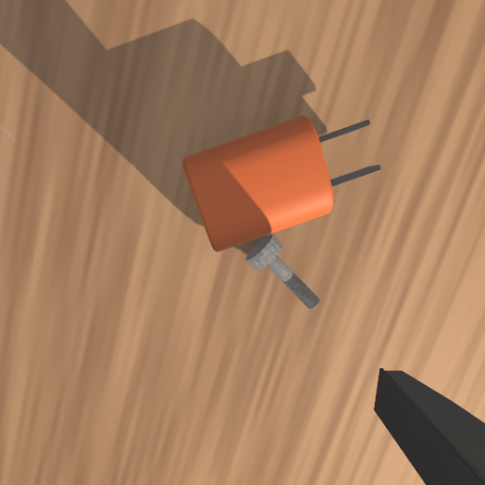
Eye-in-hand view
how far till the fingertips are even with the charger
Give it in centimetres.
Answer: 1.3 cm.
Is the bolt within a radius of 2 cm around the gripper fingertips? (Y/N)
Answer: N.
Is the gap between the fingertips and the spot at pixel (370, 271) smaller than 5 cm? (Y/N)
Answer: N.
How far ahead of your fingertips is the spot at pixel (356, 312), counting only the way the gripper faces, in centimetres?
Answer: 3.4 cm.
Is the spot at pixel (183, 277) less than 9 cm from where the fingers end? (Y/N)
Answer: Y.
The charger right of the gripper? (Y/N)
Answer: Y.
Sighting down the gripper, is the spot at pixel (356, 312) within 3 cm of that line? (Y/N)
Answer: N.
